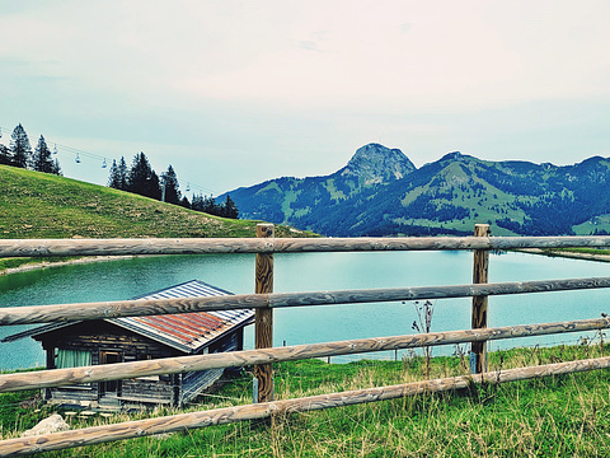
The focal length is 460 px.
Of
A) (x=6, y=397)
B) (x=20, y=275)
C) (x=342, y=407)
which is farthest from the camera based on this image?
(x=20, y=275)

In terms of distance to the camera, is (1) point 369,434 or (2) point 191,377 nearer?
(1) point 369,434

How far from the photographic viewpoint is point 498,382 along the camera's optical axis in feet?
16.1

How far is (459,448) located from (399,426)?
635 millimetres

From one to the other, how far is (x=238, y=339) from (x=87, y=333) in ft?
20.0

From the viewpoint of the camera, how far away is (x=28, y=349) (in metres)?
28.4

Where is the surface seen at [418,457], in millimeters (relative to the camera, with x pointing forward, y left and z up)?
(3532, -889, -1779)

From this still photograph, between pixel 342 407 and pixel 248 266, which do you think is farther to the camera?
pixel 248 266

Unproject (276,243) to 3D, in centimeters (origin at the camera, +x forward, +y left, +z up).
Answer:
(422, 25, -13)

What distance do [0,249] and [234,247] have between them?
1731mm

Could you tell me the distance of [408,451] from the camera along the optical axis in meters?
3.59

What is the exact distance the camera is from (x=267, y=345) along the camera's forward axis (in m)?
4.31

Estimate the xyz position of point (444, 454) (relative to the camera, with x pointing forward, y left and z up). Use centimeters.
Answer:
(349, -108, -175)

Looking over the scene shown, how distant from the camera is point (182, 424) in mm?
3877

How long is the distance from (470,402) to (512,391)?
0.59 meters

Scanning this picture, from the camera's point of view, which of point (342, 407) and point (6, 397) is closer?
point (342, 407)

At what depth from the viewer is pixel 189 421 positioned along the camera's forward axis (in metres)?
3.92

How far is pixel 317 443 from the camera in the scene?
12.4 feet

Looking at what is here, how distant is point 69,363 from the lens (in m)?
16.4

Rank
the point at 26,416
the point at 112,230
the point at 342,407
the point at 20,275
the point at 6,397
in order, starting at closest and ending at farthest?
1. the point at 342,407
2. the point at 26,416
3. the point at 6,397
4. the point at 20,275
5. the point at 112,230

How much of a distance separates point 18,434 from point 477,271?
5063 millimetres

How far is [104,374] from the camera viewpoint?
3.78 meters

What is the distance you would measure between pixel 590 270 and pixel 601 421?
76.3 m
